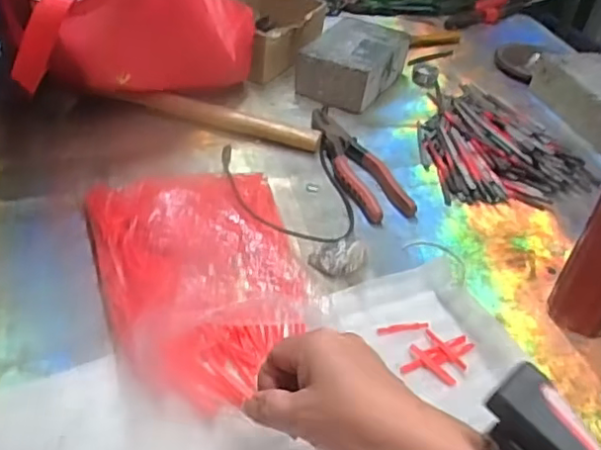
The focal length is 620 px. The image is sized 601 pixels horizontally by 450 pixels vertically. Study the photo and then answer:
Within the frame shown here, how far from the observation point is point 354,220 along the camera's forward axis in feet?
2.07

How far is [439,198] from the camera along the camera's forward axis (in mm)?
674

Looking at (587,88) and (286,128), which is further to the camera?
(587,88)

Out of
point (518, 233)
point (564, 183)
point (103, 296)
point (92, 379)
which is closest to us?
point (92, 379)

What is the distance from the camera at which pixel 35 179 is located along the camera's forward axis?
640 mm

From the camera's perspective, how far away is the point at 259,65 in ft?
2.62

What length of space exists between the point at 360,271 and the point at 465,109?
0.32m

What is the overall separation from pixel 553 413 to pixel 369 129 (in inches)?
21.36

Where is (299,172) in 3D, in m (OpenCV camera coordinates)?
(-0.002, -0.058, 0.684)

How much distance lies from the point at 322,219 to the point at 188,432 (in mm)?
269

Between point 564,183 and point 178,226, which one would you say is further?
point 564,183

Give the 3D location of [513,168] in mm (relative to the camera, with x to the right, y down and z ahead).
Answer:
(241, -64, 704)

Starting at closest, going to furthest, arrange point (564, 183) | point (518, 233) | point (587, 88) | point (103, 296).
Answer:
point (103, 296)
point (518, 233)
point (564, 183)
point (587, 88)

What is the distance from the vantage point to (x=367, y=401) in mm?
327

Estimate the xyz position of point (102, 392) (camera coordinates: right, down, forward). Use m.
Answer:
(-0.145, 0.122, 0.456)

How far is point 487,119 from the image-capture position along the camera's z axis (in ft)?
2.49

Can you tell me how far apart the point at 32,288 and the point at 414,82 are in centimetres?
58.0

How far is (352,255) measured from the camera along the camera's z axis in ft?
1.83

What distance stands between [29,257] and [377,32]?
53.9cm

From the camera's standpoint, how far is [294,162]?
27.33 inches

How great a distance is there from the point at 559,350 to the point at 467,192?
212mm

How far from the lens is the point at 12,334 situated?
0.49 meters

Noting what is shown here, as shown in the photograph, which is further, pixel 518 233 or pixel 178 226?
pixel 518 233
